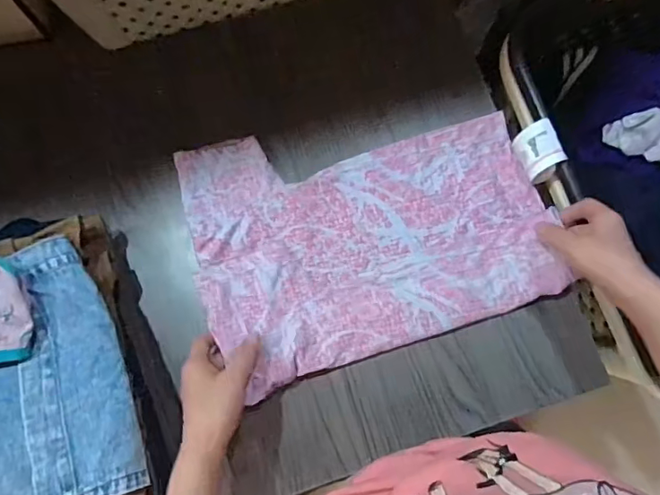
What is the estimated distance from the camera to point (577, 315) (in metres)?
0.586

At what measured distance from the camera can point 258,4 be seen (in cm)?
89.2

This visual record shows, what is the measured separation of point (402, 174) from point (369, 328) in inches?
7.75

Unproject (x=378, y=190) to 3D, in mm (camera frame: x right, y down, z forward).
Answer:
(61, -71, 629)

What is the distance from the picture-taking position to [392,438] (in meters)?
0.565

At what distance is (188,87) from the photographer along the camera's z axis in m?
0.736

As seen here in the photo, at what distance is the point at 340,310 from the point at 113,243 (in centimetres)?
28.6

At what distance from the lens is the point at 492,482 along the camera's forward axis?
33.1cm

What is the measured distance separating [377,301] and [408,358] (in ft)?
0.249

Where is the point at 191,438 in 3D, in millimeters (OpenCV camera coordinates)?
(-124, 171, 465)

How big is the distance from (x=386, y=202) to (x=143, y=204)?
30.5 cm

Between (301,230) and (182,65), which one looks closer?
(301,230)

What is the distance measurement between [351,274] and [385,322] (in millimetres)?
70

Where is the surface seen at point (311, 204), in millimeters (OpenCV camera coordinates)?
(-22, -53, 628)

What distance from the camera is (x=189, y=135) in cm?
75.6

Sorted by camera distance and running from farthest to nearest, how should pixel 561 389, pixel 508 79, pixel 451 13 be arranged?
1. pixel 451 13
2. pixel 508 79
3. pixel 561 389

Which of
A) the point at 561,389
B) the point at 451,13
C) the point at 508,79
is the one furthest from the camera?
the point at 451,13

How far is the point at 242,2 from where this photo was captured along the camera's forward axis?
0.876m

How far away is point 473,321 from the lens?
58.1 cm

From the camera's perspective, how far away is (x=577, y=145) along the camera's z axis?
2.464 feet

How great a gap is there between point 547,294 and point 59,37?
870mm

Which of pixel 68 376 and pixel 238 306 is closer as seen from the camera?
pixel 68 376
